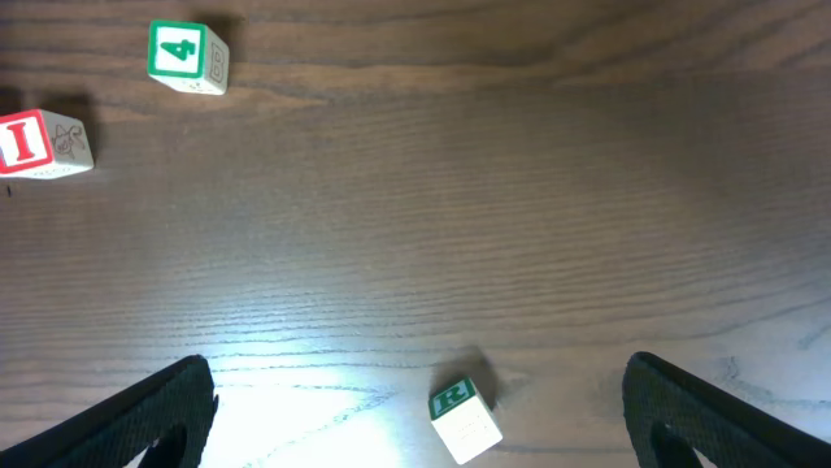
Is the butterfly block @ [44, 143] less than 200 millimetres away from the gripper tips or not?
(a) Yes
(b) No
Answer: b
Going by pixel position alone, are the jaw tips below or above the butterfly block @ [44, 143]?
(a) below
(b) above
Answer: a
